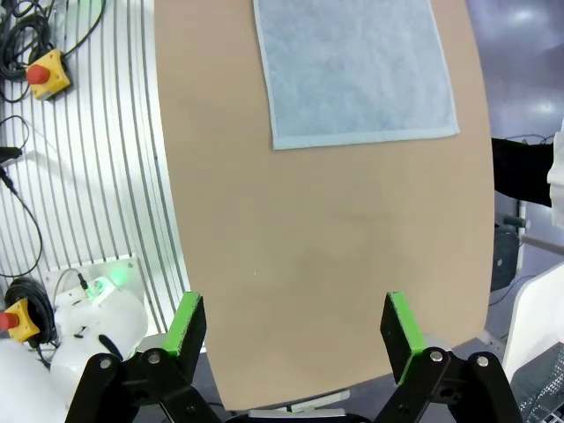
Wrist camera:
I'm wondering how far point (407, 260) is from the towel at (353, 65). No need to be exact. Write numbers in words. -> Fourteen inches.
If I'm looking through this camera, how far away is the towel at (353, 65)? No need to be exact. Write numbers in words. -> Eighteen inches.
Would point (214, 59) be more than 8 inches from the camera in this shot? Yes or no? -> Yes.
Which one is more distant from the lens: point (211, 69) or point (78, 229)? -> Point (78, 229).
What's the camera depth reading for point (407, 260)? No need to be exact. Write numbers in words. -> Twenty-one inches.
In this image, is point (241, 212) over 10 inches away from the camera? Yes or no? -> Yes.
